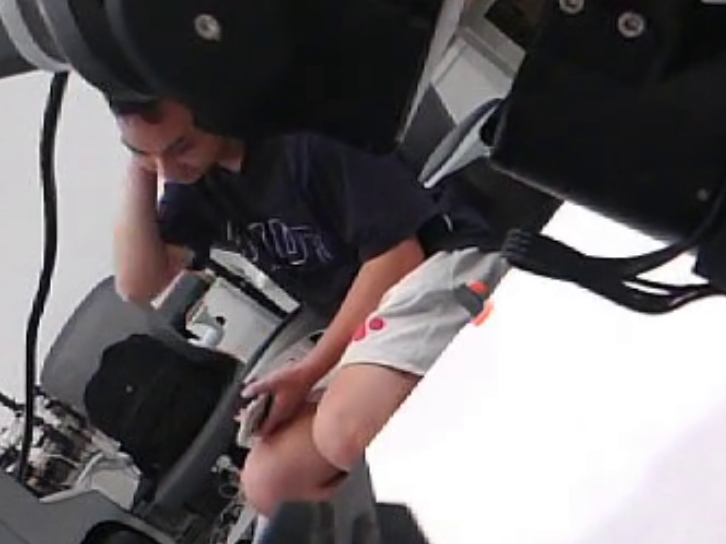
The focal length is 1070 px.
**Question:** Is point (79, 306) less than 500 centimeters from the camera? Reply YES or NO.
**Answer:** YES

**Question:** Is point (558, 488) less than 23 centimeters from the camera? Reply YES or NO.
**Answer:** NO

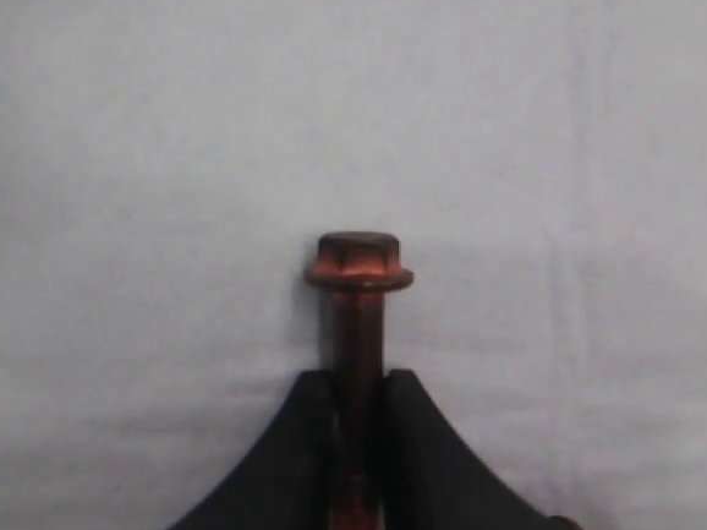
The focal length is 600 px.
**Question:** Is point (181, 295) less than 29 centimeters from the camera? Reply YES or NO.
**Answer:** YES

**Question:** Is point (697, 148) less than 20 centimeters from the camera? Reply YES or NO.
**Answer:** YES

